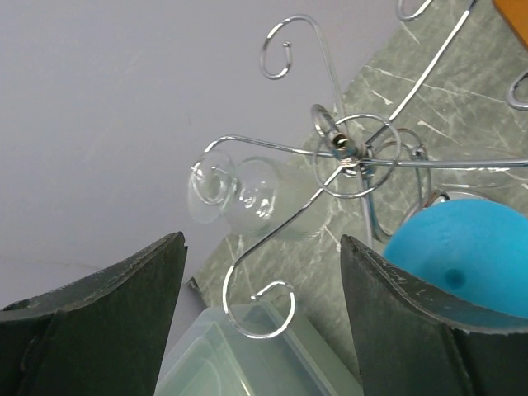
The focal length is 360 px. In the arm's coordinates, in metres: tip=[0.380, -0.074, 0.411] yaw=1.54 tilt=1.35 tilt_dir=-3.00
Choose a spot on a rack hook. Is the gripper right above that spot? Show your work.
Rack hook: pixel (261, 309)
Going straight down, the gripper lands at: (462, 315)
Error right in the picture ≈ -0.221 m
Error up in the picture ≈ 0.010 m
Picture right, in the arm's axes = (cos(yaw), sin(yaw)) = (cos(1.54), sin(1.54)) = (0.031, 1.000)
Picture up, in the arm's axes = (-sin(yaw), cos(yaw)) = (-1.000, 0.031)
Move = error right × picture right + error up × picture up = -0.221 × (0.031, 1.000) + 0.010 × (-1.000, 0.031) = (-0.017, -0.221) m
Target = tip + move = (0.380, -0.074) + (-0.017, -0.221) = (0.363, -0.295) m
Length of the move = √((-0.017)² + (-0.221)²) = 0.222 m
Lined up (within 0.02 m)? 0.222 ≥ 0.02, so no
